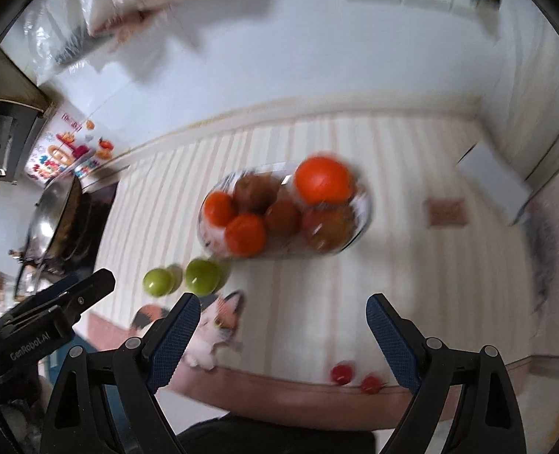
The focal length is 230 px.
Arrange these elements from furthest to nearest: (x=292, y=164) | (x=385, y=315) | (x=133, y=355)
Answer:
(x=292, y=164) > (x=385, y=315) > (x=133, y=355)

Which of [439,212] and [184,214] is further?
[184,214]

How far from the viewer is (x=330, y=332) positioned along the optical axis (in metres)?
0.284

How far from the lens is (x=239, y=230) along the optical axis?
12.42 inches

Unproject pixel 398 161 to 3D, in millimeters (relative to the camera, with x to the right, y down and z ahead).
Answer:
(210, -116, 352)

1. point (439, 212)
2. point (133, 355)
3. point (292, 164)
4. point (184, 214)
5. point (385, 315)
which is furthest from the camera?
point (184, 214)

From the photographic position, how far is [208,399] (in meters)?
0.284

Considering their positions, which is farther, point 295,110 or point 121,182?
point 121,182

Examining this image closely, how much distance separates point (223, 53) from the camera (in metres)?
0.315

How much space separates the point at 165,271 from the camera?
364 millimetres

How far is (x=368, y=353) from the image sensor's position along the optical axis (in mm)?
256

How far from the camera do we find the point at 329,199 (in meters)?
0.295

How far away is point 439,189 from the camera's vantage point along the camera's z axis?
0.312 metres

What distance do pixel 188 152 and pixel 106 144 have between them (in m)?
0.319

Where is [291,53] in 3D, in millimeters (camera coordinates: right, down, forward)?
(19, -306, 315)

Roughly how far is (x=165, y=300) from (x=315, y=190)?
1.102 ft

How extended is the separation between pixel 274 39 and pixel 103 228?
0.661 meters

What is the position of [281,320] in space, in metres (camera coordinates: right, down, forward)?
(0.003, 0.134, 0.310)

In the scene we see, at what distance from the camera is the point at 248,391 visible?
276mm

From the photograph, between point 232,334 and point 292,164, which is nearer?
point 232,334

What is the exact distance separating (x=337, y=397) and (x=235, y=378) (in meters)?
0.156

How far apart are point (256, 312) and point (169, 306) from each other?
18.1 centimetres

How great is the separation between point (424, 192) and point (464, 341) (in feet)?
0.804
